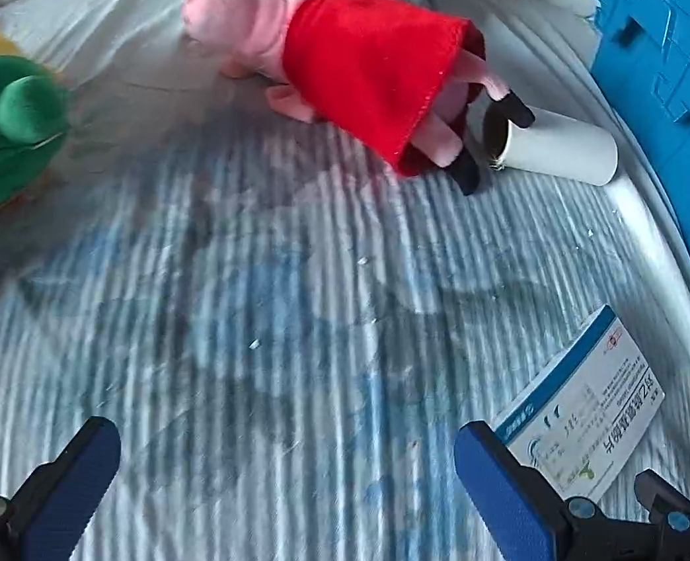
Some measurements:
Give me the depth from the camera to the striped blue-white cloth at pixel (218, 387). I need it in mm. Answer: 144 millimeters
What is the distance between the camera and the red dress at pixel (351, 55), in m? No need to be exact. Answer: 0.20 meters
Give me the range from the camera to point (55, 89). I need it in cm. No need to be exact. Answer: 14 centimeters
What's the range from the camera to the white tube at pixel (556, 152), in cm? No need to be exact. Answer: 23 centimeters
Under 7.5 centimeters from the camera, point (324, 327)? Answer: No
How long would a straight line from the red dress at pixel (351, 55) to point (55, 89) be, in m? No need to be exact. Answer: 0.15 meters
